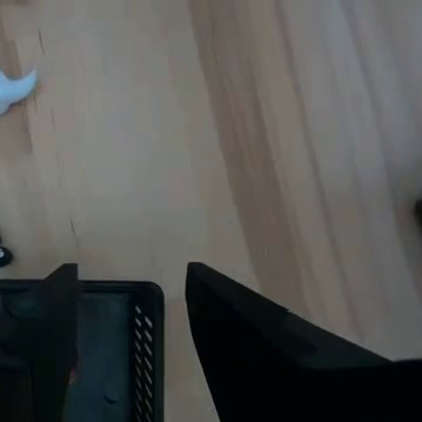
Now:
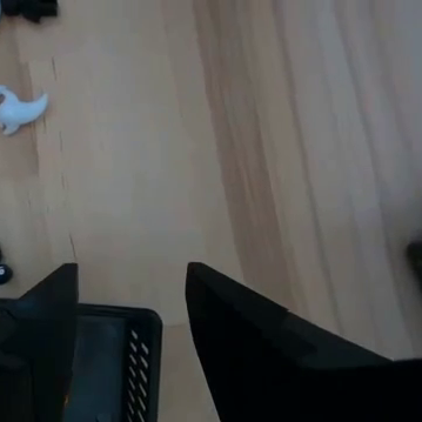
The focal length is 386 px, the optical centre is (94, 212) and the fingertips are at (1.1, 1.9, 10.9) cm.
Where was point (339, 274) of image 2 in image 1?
[345, 237]
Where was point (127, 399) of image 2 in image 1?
[134, 373]
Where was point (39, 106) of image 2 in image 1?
[28, 83]
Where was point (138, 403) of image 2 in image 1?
[144, 377]
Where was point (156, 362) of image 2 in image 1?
[160, 336]
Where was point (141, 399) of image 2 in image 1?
[147, 372]
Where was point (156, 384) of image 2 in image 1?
[161, 358]
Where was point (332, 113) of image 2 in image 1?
[331, 70]
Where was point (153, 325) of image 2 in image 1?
[155, 297]
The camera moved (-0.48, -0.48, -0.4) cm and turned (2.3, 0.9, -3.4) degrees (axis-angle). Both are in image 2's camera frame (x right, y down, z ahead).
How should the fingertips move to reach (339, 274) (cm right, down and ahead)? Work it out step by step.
Match in image 1: (345, 237)
Lens distortion: small
Without the rotation = (345, 237) rotated by (-2.3, -0.9, 3.4) degrees = (335, 267)
Shift in y = 267 − 274 = -7 px, too small to triangulate
Depth ≈ 22.9 cm
Right of the camera ≈ 14.7 cm
Down from the camera ≈ 3.7 cm
Offset = (right, down, depth) − fingertips = (14.7, 3.7, 22.9) − (1.1, 1.9, 10.9) = (13.6, 1.8, 12.0) cm
Is that point where the fingertips would close? no
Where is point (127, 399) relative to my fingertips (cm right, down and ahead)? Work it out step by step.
Match in image 1: (134, 373)
Lens distortion: small
Without the rotation = (134, 373) rotated by (-2.3, -0.9, 3.4) degrees = (118, 393)
Shift in x = 118 − 127 = -9 px, too small to triangulate
Depth ≈ 22.1 cm
Right of the camera = (x − centre x) × depth ÷ focal length = (127 − 94) × 22.1 ÷ 386 = 1.9 cm
Down from the camera = (y − centre y) × depth ÷ focal length = (399 − 212) × 22.1 ÷ 386 = 10.7 cm
Offset = (right, down, depth) − fingertips = (1.9, 10.7, 22.1) − (1.1, 1.9, 10.9) = (0.8, 8.8, 11.2) cm
Is that point where the fingertips would close? no
